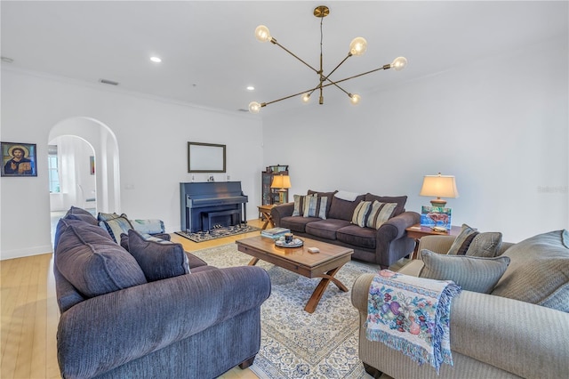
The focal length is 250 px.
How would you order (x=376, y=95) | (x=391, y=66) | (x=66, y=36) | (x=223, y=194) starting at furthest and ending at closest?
(x=223, y=194) > (x=376, y=95) > (x=66, y=36) > (x=391, y=66)

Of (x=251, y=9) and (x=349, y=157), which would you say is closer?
(x=251, y=9)

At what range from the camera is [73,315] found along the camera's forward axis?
3.41 ft

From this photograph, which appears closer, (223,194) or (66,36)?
(66,36)

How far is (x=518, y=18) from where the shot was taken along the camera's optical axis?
8.37ft

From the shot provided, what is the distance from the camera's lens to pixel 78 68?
371cm

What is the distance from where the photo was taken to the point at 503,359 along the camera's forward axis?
1114 millimetres

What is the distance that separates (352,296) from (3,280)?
4.07 meters

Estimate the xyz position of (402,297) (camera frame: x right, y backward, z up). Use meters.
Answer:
(0.61, -1.32, -0.56)

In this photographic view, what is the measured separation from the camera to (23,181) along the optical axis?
390 cm

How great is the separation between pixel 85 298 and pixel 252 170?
19.0ft

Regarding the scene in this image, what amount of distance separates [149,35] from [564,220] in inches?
206

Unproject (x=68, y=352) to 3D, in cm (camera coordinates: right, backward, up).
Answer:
(-84, -99, -63)

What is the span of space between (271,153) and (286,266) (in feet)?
15.0

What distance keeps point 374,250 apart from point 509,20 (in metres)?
2.86

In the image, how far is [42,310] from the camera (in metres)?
2.42

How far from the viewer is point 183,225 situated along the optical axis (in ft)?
18.4

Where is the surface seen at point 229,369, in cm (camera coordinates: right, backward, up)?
(-35, -162, -114)

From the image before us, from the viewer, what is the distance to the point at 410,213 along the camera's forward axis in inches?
145

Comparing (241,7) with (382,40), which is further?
(382,40)

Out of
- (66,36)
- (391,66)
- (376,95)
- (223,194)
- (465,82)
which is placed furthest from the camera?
(223,194)

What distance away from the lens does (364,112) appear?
4.79 m

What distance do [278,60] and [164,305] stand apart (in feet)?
10.6
